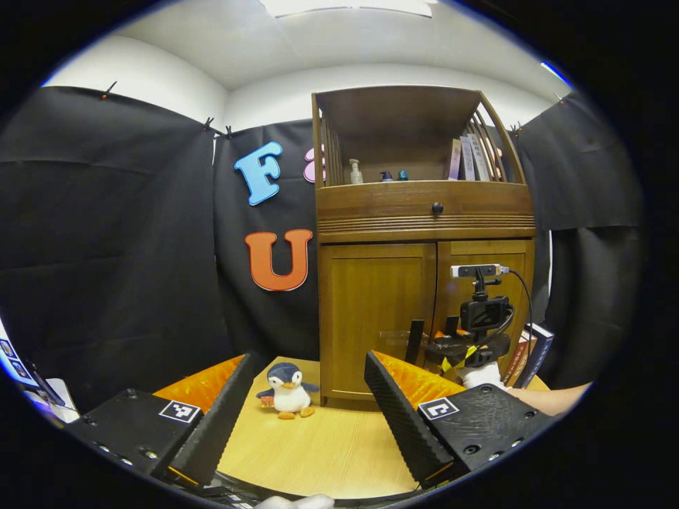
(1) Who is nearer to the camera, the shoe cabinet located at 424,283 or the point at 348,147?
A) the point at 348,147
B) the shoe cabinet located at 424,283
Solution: B
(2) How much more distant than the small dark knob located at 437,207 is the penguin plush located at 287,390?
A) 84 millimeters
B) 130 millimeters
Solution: A
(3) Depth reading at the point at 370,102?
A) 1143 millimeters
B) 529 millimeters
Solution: B
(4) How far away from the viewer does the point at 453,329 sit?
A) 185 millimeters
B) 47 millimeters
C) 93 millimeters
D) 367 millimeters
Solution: D
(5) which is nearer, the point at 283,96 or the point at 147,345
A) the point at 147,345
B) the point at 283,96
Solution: A
